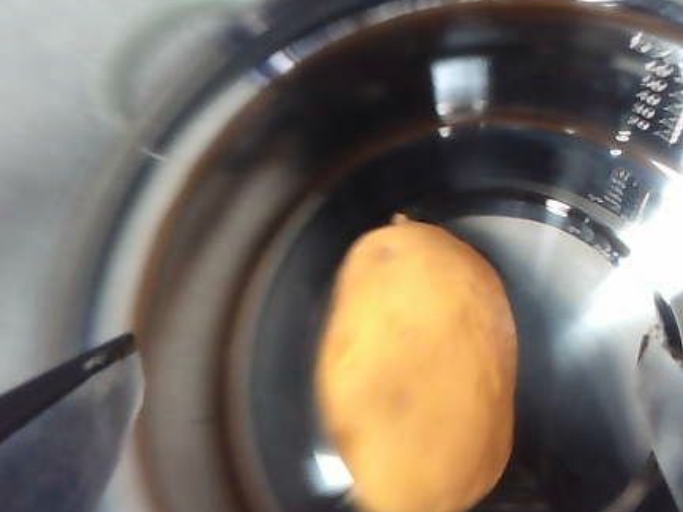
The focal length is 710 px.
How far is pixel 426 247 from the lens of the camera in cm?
21.3

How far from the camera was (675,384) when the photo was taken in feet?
0.38

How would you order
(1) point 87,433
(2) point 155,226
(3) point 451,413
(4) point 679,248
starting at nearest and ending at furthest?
1. (1) point 87,433
2. (3) point 451,413
3. (2) point 155,226
4. (4) point 679,248

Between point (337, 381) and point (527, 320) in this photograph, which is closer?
point (337, 381)

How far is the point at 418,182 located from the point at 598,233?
0.07m

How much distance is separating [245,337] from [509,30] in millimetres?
138

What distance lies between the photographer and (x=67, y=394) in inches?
4.23

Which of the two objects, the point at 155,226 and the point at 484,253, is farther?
the point at 484,253

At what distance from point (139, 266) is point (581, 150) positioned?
0.15m

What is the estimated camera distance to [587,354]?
0.26m

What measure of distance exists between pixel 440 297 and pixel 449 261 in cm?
1.4

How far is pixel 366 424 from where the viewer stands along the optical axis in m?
0.20

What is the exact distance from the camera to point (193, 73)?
0.21 m

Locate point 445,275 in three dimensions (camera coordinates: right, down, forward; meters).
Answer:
(0.030, 0.006, 0.204)

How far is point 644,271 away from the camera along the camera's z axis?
25.5 cm

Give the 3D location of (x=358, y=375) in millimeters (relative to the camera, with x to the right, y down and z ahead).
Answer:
(5, 33, 199)

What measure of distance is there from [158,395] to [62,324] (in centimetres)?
3.4

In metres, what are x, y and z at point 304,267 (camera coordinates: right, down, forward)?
(-0.014, 0.004, 0.270)

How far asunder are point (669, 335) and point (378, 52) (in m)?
0.14

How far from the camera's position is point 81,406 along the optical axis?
4.38 inches

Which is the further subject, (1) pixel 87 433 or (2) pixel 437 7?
(2) pixel 437 7

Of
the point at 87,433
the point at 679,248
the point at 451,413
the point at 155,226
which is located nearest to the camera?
the point at 87,433

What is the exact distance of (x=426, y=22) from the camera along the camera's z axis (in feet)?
0.71
